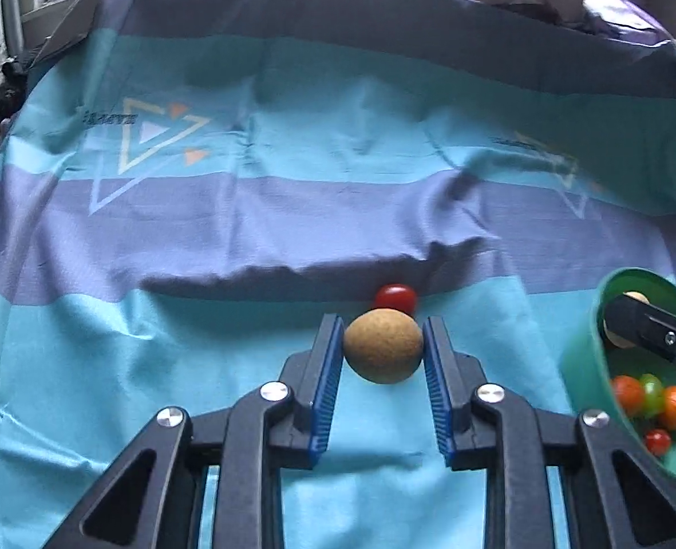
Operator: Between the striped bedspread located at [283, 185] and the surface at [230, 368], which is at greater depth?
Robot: The striped bedspread located at [283, 185].
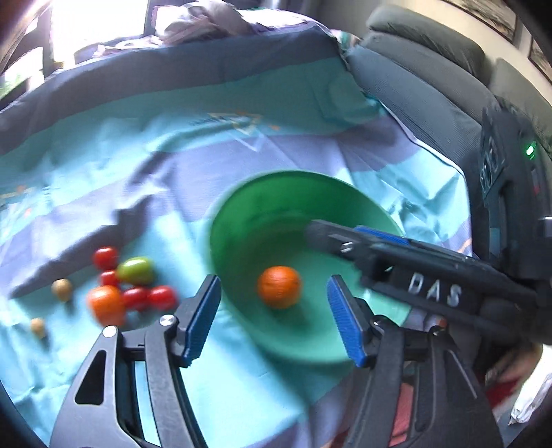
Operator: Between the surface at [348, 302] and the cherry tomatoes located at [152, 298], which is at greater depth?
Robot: The cherry tomatoes located at [152, 298].
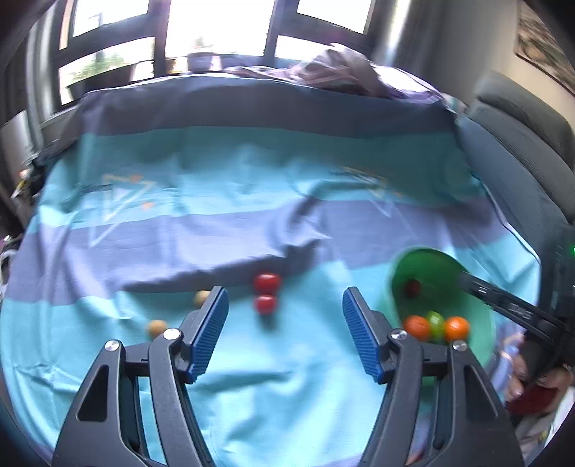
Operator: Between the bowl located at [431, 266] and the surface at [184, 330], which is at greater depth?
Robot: The bowl located at [431, 266].
